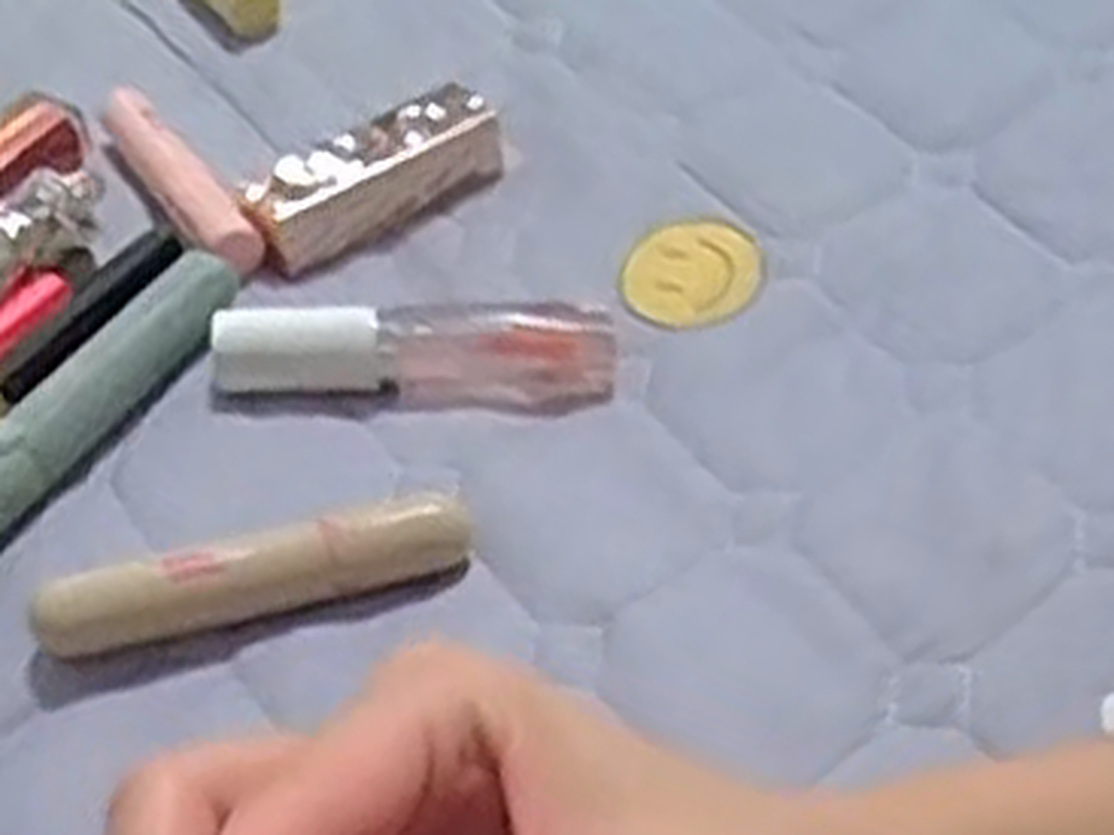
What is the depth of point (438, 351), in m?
0.473
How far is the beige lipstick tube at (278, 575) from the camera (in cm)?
43.2
